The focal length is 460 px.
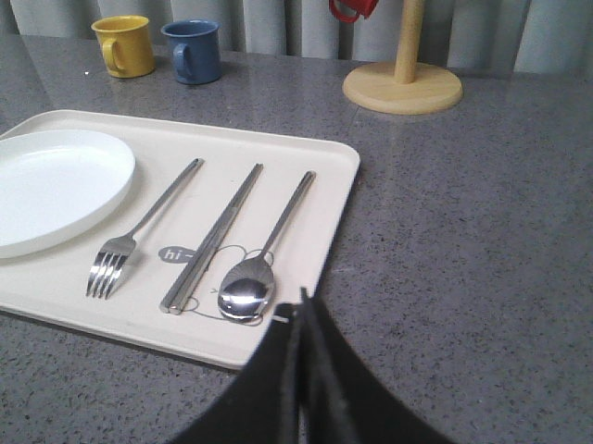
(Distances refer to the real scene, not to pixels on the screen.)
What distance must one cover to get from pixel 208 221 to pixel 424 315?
0.607 ft

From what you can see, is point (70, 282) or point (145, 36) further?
point (145, 36)

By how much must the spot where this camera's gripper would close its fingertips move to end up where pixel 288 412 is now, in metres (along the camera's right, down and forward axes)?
(-0.004, -0.002, -0.048)

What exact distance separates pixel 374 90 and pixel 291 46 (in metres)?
0.217

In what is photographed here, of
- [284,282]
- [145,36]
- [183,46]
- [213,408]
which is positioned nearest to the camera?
[213,408]

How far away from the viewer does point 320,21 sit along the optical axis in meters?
0.673

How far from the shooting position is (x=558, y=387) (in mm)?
257

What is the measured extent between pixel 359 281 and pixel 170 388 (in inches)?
5.60

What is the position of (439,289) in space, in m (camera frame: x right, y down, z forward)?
(0.101, 0.054, 0.317)

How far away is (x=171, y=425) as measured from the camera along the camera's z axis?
24.5 cm

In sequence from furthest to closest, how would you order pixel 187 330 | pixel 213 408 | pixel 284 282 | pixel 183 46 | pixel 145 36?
pixel 145 36 > pixel 183 46 > pixel 284 282 > pixel 187 330 > pixel 213 408

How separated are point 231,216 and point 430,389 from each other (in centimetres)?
20.1

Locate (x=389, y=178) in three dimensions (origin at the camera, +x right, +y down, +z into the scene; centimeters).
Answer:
(9.0, -3.0, 42.7)

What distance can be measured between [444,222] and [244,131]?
8.82 inches

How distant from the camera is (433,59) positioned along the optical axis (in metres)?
0.672

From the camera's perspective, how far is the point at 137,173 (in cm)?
43.6

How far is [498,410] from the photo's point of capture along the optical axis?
9.75 inches

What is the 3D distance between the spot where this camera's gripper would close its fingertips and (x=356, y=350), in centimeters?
17.5

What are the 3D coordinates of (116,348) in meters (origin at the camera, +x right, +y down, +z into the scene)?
(-0.110, 0.085, 0.285)

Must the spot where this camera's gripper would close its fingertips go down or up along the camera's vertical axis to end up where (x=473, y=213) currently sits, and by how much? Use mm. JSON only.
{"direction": "up", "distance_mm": 30}

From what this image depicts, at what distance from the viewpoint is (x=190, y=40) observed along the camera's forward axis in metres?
0.580

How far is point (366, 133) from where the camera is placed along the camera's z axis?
500 millimetres

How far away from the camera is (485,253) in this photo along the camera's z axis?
343mm

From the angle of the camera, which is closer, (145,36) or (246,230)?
(246,230)

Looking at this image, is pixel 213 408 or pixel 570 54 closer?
pixel 213 408

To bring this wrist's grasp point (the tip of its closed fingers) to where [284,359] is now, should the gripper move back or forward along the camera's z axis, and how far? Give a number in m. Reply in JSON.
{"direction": "back", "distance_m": 0.032}

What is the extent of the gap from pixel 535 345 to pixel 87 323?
279 mm
